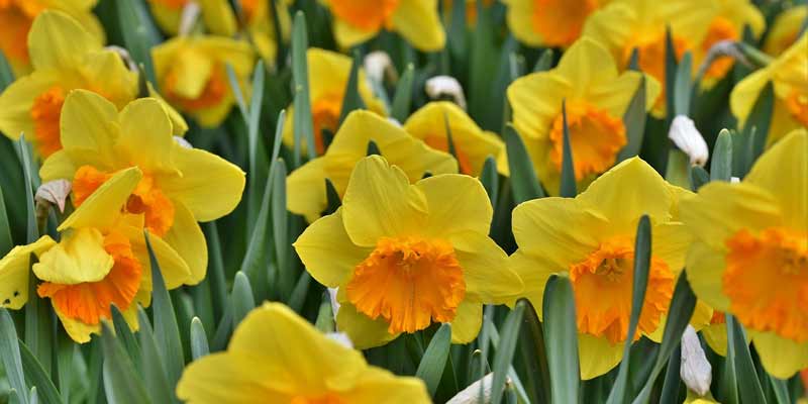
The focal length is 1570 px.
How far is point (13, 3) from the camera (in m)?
0.859
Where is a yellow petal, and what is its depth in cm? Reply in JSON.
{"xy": [381, 203], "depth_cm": 62.5}
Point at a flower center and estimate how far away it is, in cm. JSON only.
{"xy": [408, 283], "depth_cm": 63.0}
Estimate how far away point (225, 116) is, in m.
0.903
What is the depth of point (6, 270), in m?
0.643
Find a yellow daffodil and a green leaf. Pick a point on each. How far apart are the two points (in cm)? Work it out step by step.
Yellow daffodil: at (407, 255), depth ≈ 62.0 cm
Green leaf: at (166, 321), depth ≈ 61.0 cm
Difference in the image plane ≈ 9.7 cm
Depth difference = 62.0 − 61.0 = 1.0 cm
Total distance = √(difference in the image plane² + depth difference²) = √(9.7² + 1.0²) = 9.8 cm
